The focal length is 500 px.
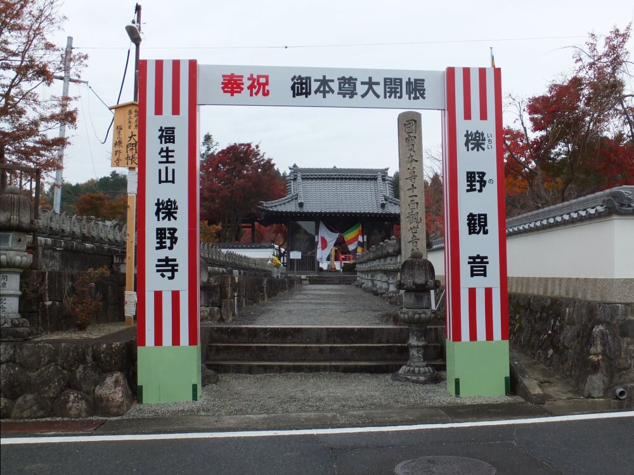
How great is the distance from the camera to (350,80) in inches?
228

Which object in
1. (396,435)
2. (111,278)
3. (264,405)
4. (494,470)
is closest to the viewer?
(494,470)

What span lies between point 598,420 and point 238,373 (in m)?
4.09

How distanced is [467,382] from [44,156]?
1314 cm

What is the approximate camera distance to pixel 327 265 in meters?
30.5

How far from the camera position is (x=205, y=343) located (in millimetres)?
6883

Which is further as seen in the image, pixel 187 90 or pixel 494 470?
pixel 187 90

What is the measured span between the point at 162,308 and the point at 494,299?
3.73m

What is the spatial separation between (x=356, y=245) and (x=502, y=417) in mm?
24813

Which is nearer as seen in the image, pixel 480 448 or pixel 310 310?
pixel 480 448

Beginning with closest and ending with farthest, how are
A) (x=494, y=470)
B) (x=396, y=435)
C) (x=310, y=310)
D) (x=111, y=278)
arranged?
(x=494, y=470) < (x=396, y=435) < (x=111, y=278) < (x=310, y=310)

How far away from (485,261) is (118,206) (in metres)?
19.6

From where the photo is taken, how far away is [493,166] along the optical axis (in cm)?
580

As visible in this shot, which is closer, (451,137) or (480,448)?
(480,448)

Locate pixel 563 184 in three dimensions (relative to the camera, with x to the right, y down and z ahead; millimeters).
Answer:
(7314, -1568, 14797)

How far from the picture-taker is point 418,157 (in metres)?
9.77

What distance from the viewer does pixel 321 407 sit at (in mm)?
5273

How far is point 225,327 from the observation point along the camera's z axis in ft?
23.1

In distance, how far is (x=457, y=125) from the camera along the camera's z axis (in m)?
5.78

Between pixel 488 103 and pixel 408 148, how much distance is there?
393cm

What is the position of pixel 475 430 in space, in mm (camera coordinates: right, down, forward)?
(1418, 1729, 4461)

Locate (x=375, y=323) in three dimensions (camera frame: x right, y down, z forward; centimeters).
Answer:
(98, 144, 833)

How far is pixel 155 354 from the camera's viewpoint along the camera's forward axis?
5.37m
